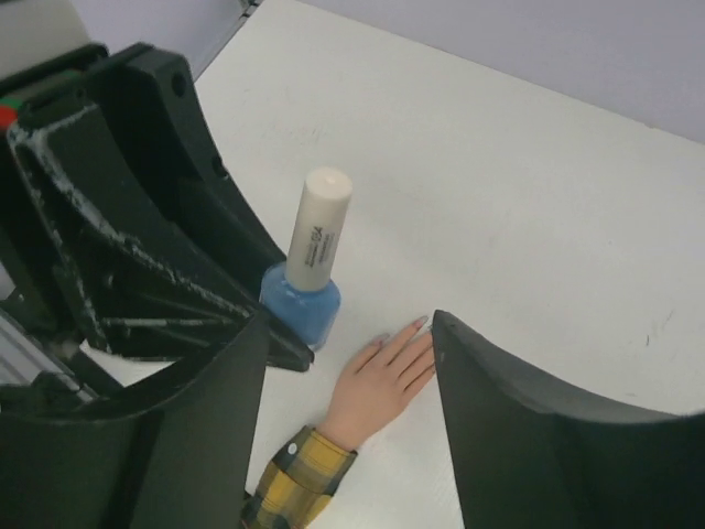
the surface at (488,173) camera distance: 24 inches.
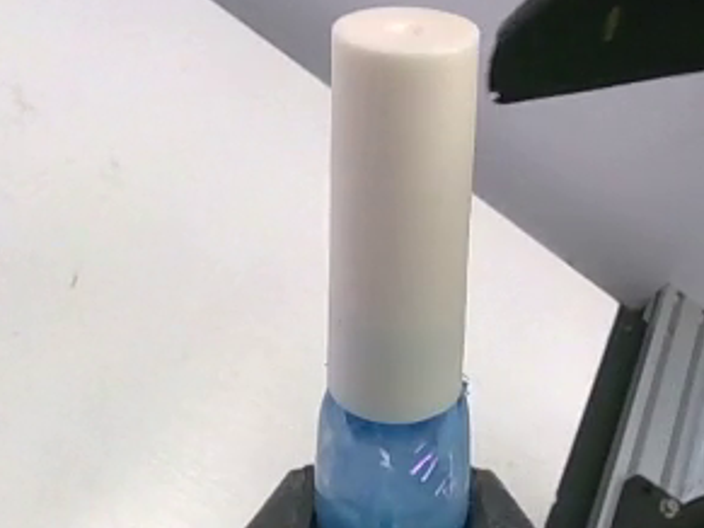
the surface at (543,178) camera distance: 32 inches.
